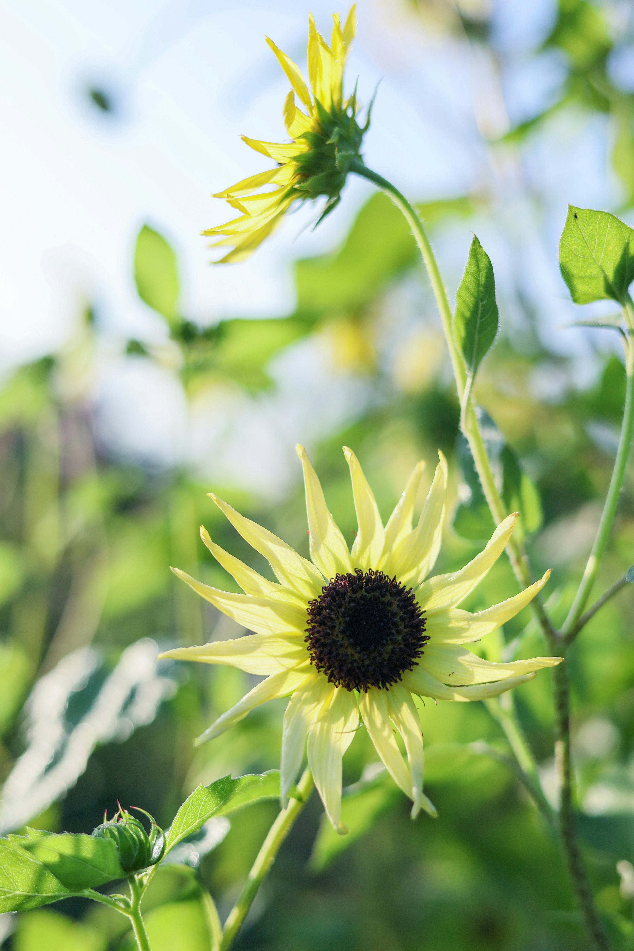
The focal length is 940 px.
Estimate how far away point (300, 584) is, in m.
0.262
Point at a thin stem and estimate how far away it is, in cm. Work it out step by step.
Location: (460, 383)
Opposite edges: (361, 163), (547, 638)
Apparent size = √((547 - 361)² + (638 - 163)²) = 510 px
Physical size ≈ 13.6 cm
Distance = focal length × physical size / apparent size = 940 × 13.6 / 510 = 25.1 cm
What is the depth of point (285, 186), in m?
0.269
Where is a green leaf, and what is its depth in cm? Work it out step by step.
Location: (476, 309)
Opposite edges: (472, 376), (474, 235)
Apparent size = √((474 - 472)² + (376 - 235)²) = 141 px
Physical size ≈ 3.5 cm
Distance = focal length × physical size / apparent size = 940 × 3.5 / 141 = 23.3 cm
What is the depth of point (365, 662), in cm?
25.4
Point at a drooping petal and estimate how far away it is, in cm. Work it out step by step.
Location: (248, 653)
Opposite edges: (161, 655), (307, 653)
Apparent size = √((307 - 161)² + (655 - 653)²) = 146 px
Physical size ≈ 3.8 cm
Distance = focal length × physical size / apparent size = 940 × 3.8 / 146 = 24.5 cm
